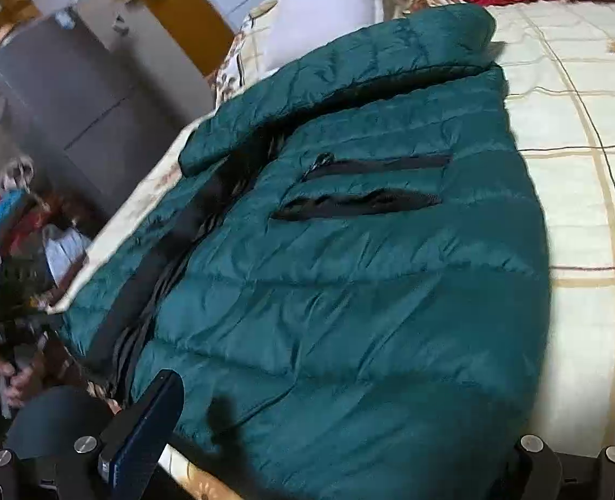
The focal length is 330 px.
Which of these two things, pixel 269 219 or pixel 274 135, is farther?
pixel 274 135

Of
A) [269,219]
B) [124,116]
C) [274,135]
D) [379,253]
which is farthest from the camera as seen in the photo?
[124,116]

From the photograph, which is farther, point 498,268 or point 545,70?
point 545,70

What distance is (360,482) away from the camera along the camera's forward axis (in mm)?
73

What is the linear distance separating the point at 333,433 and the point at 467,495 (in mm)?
45

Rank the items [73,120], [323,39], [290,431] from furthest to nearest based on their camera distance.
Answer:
[73,120]
[323,39]
[290,431]

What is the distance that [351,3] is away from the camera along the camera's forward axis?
0.732 meters

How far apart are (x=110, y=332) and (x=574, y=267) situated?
286 millimetres

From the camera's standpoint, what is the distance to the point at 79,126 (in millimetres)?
1168

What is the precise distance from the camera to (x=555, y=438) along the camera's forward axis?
7.4cm

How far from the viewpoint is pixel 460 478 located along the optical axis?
6.3 cm

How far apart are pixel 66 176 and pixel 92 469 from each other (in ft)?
5.357

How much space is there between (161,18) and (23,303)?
162.0 centimetres

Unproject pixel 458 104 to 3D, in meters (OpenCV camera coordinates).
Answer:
(0.113, -0.112, 0.217)

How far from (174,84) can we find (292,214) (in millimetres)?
1844

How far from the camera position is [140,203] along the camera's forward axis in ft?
2.351

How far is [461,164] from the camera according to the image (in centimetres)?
16.2

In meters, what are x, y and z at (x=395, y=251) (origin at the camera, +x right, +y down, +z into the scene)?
(0.036, 0.000, 0.135)

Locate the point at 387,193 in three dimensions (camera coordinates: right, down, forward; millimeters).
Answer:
(42, -30, 173)

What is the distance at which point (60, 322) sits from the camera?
10.58 inches

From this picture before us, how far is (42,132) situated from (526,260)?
5.319 feet

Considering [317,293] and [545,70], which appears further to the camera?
[545,70]

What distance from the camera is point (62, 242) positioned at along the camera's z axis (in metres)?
1.142
